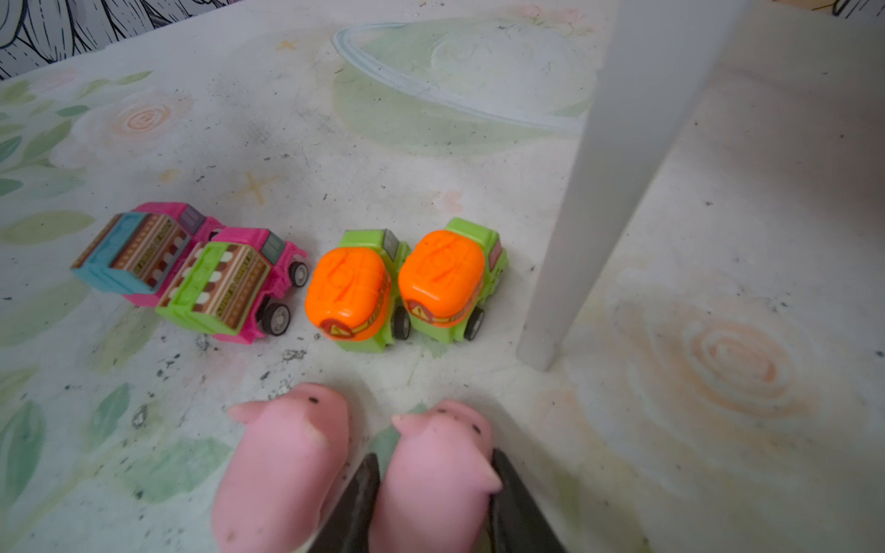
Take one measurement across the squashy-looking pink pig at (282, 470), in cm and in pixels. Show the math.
True size ~ 3.0 cm
Edges: (230, 462), (334, 478)
Apparent size = sqrt((334 - 230)**2 + (478 - 462)**2) = 105 px
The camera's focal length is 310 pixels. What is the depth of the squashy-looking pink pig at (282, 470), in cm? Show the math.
Distance from the camera = focal length * true size / apparent size = 310 * 3.0 / 105 = 8.9 cm
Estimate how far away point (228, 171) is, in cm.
19.5
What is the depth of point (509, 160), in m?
0.181
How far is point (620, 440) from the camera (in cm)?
10.5
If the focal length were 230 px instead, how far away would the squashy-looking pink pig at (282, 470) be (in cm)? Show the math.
Distance from the camera = focal length * true size / apparent size = 230 * 3.0 / 105 = 6.6 cm
